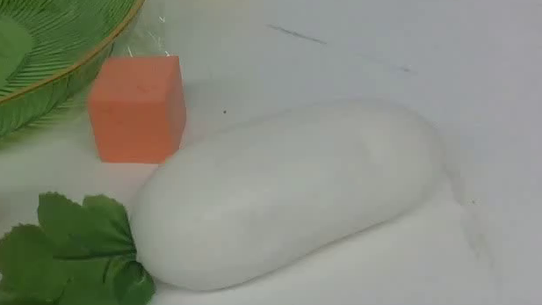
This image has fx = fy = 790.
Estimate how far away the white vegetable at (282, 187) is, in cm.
31.0
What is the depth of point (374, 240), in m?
0.318
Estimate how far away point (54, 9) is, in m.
0.486
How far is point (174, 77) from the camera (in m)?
0.362
